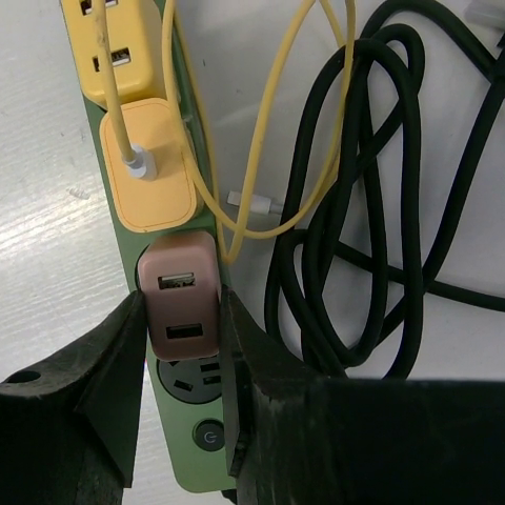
Suppose the yellow adapter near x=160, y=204 gets flicked horizontally so it crosses the whole picture before leaving. Does it go right or left?
A) right
B) left
A
Sorting objects by depth in ascending order, with depth measured from the camera, which comes last, the brown USB charger plug or the green power strip?
A) the brown USB charger plug
B) the green power strip
B
If someone looks at this photo as it is, which side, left or right, should they search for the yellow adapter?
A) right
B) left
B
By the rule that equal-sized things look smaller with distance, which of two equal-sized objects at these positions would seem largest, the yellow adapter or the green power strip?
A) the green power strip
B) the yellow adapter
B
